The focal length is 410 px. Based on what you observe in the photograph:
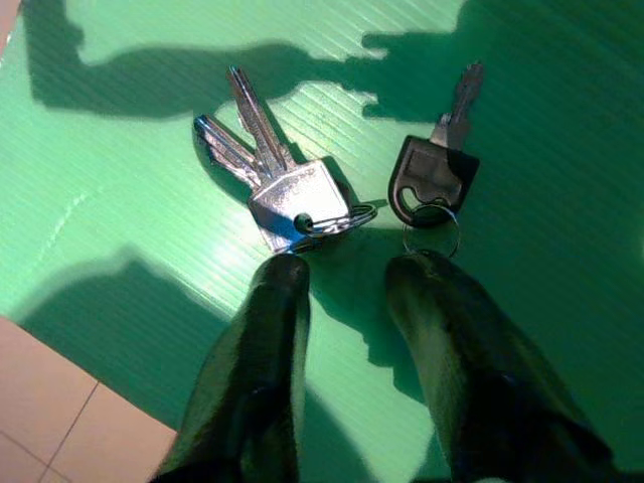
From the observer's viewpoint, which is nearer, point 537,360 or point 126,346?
point 537,360

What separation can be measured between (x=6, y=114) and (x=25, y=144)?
0.011 metres

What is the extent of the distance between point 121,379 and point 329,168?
0.105 m

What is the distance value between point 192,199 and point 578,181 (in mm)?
110

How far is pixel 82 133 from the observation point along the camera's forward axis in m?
0.125

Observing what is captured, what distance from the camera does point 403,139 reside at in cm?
11.2

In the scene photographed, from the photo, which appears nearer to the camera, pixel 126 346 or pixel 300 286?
pixel 300 286

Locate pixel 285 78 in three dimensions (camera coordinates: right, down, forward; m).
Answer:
(-0.010, -0.045, 0.114)

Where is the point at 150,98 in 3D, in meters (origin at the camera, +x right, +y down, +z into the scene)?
(-0.051, -0.042, 0.120)

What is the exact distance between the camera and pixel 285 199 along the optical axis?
4.57 inches

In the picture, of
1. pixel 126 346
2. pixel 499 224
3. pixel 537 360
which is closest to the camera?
pixel 537 360

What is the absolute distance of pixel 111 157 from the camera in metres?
0.126

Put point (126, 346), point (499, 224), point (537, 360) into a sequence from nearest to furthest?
point (537, 360), point (499, 224), point (126, 346)

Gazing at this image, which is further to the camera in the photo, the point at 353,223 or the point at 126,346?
the point at 126,346

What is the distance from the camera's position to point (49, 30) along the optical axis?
0.397 feet

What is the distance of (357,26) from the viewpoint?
108 millimetres

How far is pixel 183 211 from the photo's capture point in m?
0.126

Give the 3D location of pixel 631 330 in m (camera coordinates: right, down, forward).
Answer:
(0.087, 0.026, 0.114)

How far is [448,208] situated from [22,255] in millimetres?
141

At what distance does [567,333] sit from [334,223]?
7.4cm

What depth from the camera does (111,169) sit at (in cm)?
12.7

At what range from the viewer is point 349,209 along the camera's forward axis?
114 millimetres

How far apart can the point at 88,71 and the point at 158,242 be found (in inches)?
2.17
